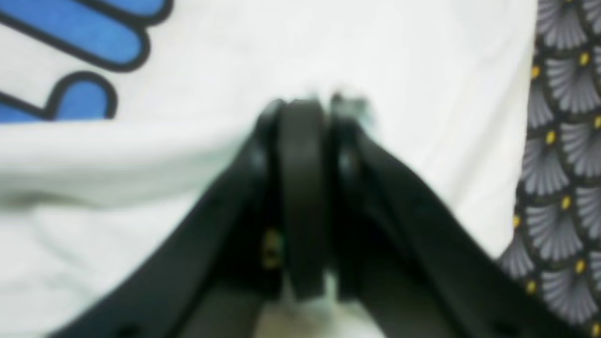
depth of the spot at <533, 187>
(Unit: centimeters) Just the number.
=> 19.1
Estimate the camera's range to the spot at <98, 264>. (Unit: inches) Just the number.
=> 5.2
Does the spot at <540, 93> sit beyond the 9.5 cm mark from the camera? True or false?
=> true
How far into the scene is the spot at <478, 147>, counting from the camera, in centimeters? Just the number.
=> 18.1
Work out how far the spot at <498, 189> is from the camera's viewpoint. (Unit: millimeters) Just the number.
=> 184
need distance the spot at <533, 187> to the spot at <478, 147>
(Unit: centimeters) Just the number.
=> 3.3
